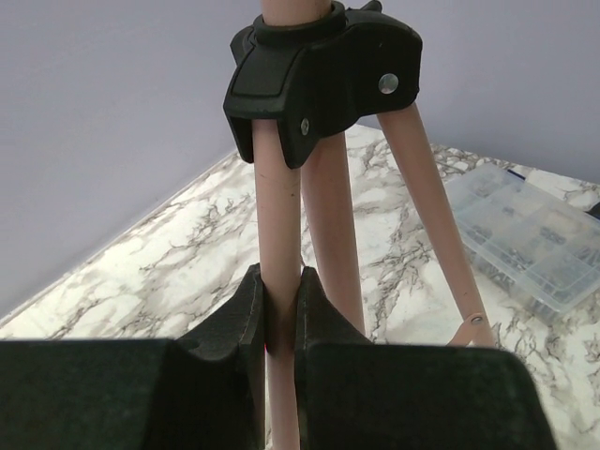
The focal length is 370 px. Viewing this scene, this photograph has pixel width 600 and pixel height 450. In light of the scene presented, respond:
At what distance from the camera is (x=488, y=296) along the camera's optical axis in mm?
409

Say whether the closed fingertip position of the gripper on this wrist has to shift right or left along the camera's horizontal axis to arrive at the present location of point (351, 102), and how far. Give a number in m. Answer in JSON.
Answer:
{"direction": "right", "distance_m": 0.022}

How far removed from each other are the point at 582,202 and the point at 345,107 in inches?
20.81

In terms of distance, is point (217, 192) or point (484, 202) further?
point (217, 192)

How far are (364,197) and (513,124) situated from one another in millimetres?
262

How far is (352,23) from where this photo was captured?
109 millimetres

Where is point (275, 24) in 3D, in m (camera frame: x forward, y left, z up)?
(0.103, 0.008, 0.058)

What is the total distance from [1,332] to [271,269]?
1.661ft

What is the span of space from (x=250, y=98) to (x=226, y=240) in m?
0.439

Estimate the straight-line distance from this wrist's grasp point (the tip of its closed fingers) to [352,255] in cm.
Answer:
3.2

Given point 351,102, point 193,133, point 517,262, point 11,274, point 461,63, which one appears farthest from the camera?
point 193,133

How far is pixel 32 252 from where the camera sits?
1.557 feet

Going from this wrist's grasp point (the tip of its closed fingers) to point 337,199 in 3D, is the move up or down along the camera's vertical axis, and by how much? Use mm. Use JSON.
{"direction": "up", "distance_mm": 31}

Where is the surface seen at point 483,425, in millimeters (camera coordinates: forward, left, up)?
(29, -14, -16)

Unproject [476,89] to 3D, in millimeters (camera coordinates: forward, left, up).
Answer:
(568, -271, 218)

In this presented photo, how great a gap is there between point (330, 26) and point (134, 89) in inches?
19.55

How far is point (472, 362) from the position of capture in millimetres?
32

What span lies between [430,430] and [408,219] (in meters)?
0.500

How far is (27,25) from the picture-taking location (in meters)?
0.398

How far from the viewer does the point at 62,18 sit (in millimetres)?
420

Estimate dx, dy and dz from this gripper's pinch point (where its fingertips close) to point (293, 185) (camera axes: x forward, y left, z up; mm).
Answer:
(-36, -4, 32)

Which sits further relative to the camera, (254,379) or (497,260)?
(497,260)

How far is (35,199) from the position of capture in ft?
1.503

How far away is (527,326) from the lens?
14.92 inches

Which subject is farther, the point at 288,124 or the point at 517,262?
the point at 517,262

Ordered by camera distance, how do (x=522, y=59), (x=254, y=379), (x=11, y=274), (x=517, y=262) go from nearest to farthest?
1. (x=254, y=379)
2. (x=517, y=262)
3. (x=11, y=274)
4. (x=522, y=59)

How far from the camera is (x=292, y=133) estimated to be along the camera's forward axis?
0.330ft
